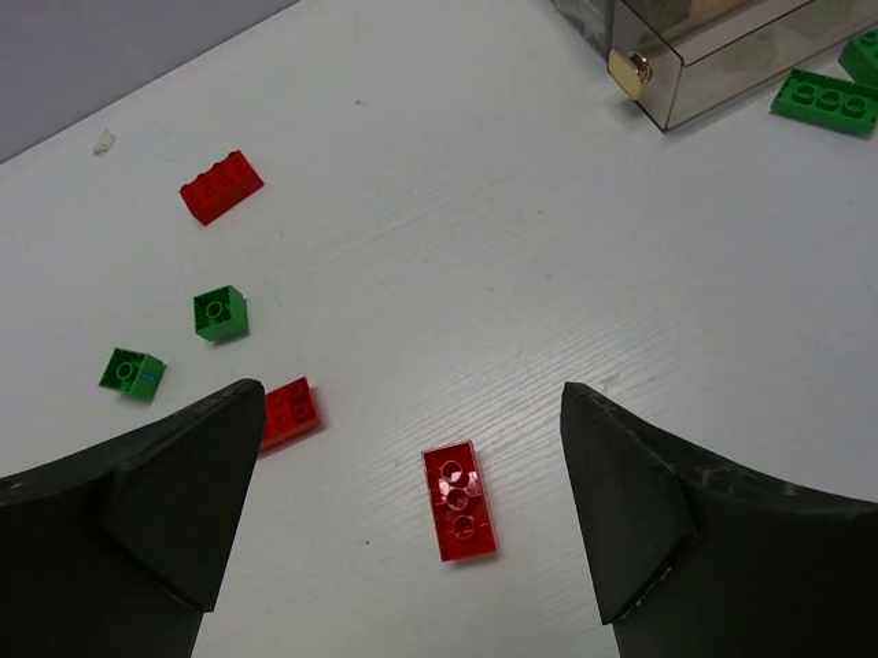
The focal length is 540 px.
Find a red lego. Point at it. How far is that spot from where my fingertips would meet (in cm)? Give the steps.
Where the fingertips would meet: pixel (409, 394), depth ≈ 14.9 cm
Red lego: pixel (458, 501), depth ≈ 31.5 cm
Forward = object depth − fingertip depth = 31.5 − 14.9 = 16.6 cm
Right of the fingertips ≈ 2.3 cm
Down from the fingertips ≈ 8.1 cm
Straight-line distance = √(forward² + right² + down²) = √(16.6² + 2.3² + 8.1²) = 18.6 cm
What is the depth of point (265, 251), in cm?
43.8
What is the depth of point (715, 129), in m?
0.39
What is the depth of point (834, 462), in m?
0.30
